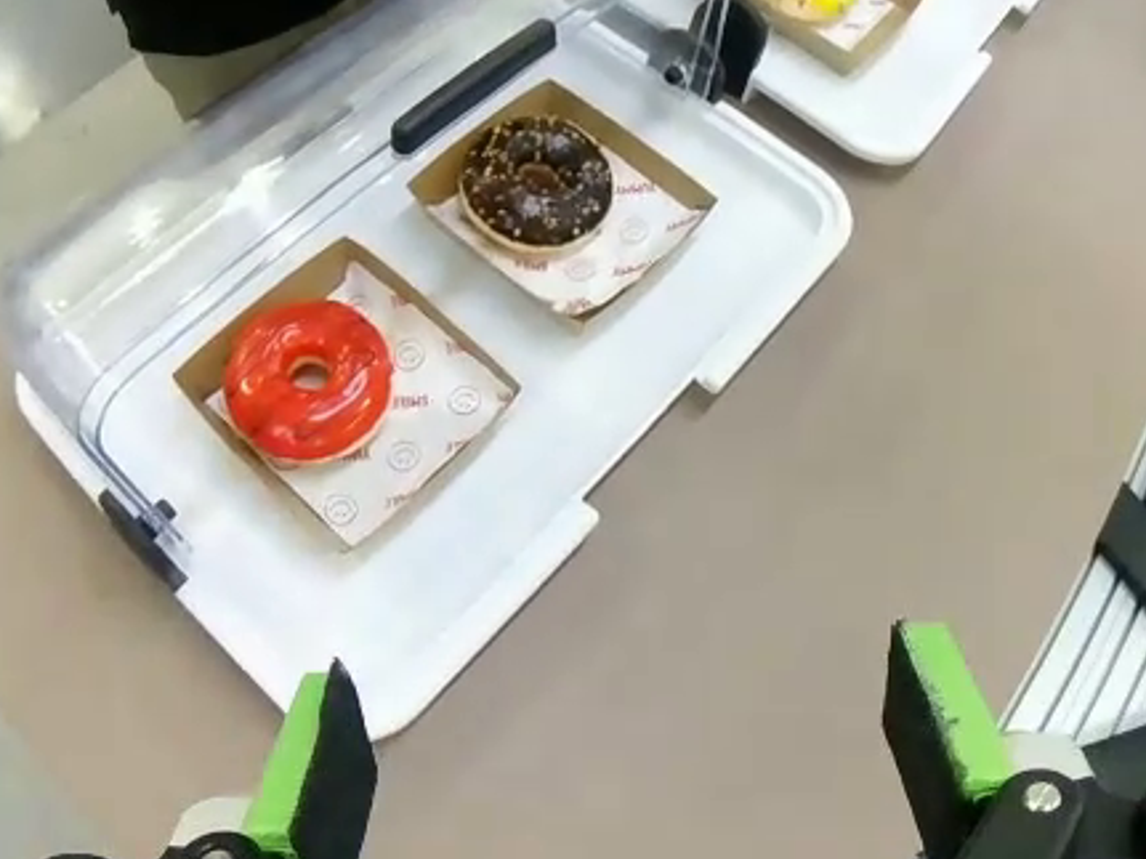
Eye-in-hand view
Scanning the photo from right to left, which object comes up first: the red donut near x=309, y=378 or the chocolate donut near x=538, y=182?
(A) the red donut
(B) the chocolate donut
(B) the chocolate donut

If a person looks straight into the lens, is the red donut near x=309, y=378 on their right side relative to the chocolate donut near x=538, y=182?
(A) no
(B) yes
(B) yes

